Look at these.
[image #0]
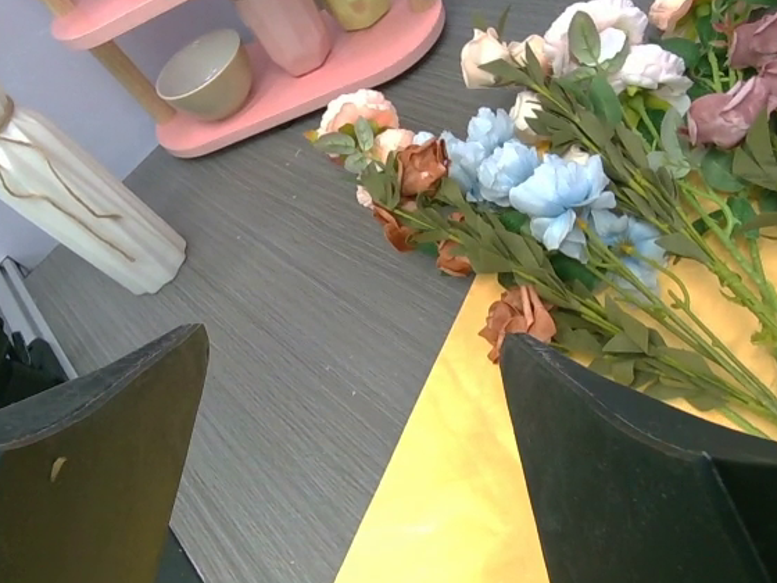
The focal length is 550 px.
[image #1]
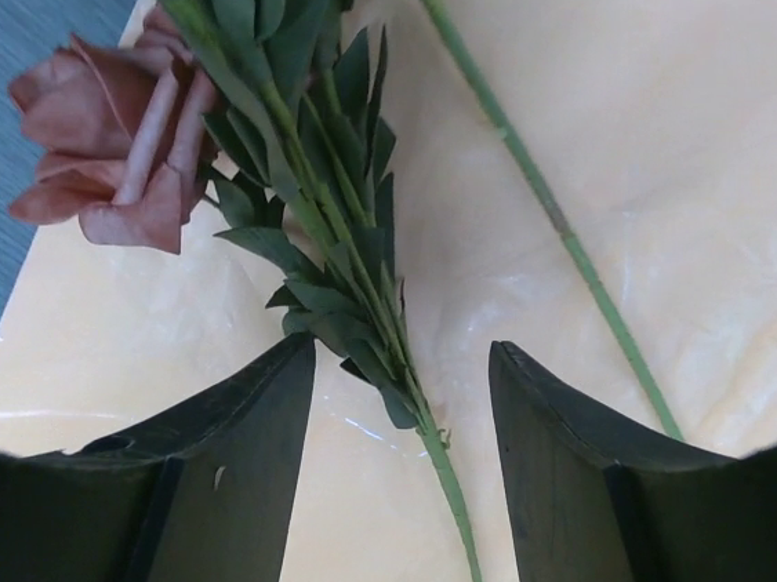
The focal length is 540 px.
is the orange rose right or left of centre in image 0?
right

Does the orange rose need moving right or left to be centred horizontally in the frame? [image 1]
right

